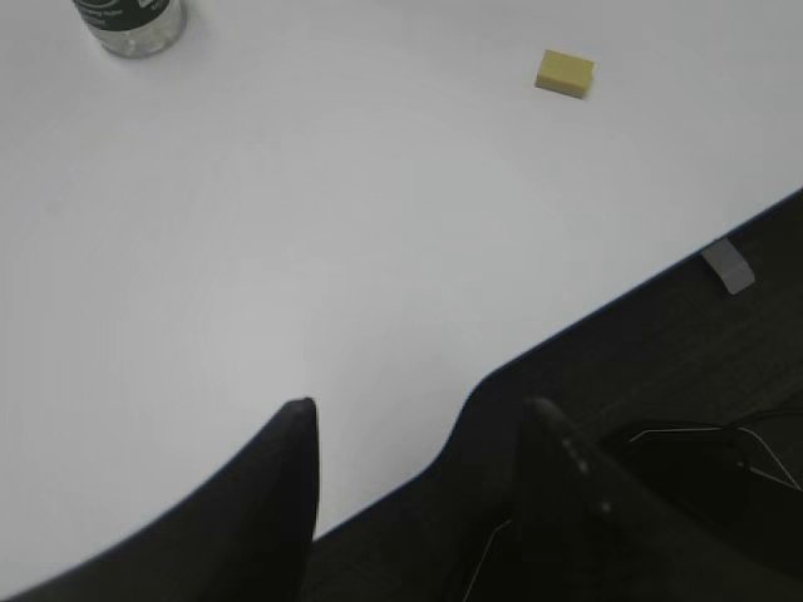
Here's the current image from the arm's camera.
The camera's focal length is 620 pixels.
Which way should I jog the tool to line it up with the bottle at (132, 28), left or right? left
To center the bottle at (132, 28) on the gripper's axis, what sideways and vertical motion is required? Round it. 6 in left / 3 in up
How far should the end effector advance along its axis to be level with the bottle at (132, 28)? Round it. about 12 in
